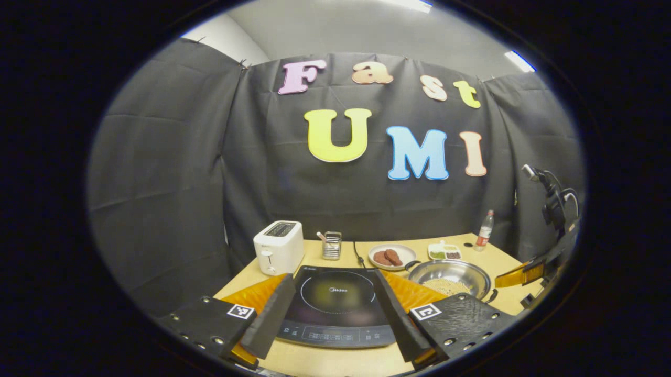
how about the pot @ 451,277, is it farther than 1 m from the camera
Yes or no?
no
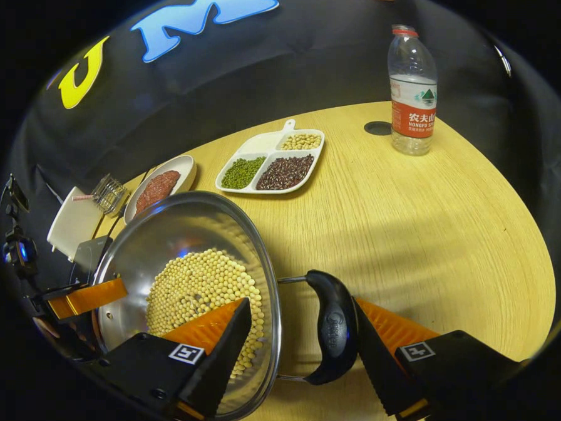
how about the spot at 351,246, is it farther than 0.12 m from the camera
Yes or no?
yes
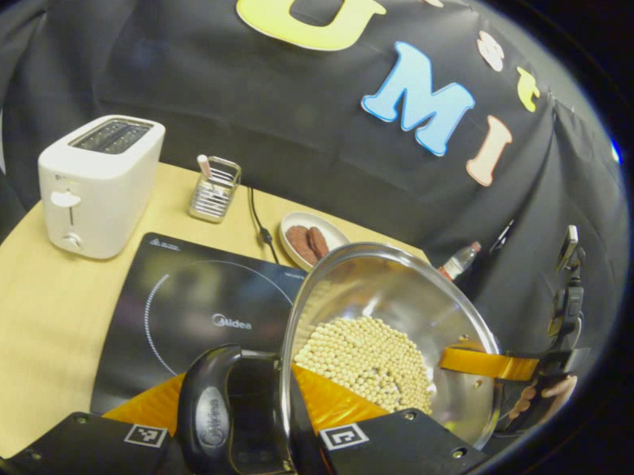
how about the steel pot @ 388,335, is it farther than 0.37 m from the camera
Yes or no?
no
